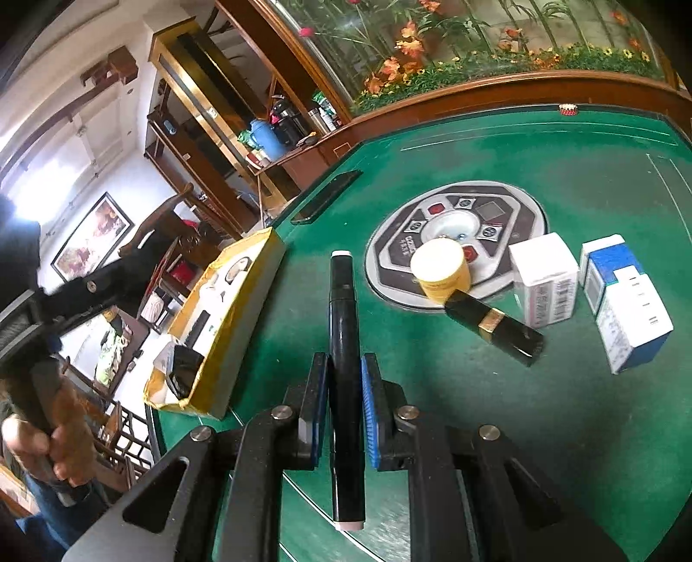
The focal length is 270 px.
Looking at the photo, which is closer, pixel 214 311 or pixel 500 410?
pixel 500 410

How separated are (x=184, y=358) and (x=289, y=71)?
1.781m

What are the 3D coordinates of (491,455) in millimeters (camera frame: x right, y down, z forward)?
(40, 45, 54)

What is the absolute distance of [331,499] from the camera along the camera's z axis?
135mm

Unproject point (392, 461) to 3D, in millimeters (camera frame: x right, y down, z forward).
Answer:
(13, 48, 63)

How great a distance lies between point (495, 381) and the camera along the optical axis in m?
0.136

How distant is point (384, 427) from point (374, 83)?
1.544 m

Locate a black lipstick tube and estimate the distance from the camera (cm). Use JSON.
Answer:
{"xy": [493, 322], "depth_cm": 14.6}

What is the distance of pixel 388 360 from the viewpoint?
0.629 ft

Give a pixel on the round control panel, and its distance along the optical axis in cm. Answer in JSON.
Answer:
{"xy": [459, 225], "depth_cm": 24.6}

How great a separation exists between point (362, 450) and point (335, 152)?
1657mm

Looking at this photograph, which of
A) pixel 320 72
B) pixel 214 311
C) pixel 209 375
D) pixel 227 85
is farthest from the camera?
pixel 227 85

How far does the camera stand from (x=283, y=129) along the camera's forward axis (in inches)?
60.25

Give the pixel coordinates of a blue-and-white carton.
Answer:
[623,298]

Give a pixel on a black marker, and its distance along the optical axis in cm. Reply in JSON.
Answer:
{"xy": [344, 346], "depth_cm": 12.1}

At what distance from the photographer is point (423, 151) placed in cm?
42.9

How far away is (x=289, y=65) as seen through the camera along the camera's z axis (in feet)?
4.003

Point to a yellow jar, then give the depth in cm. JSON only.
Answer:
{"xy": [441, 270], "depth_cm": 17.6}

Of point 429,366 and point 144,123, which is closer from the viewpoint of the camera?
point 429,366

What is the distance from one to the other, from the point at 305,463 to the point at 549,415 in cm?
13.2

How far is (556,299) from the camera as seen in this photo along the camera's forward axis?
0.116 metres

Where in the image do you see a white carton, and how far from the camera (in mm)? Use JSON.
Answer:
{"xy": [545, 277], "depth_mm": 111}

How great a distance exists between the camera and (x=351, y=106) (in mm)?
1294
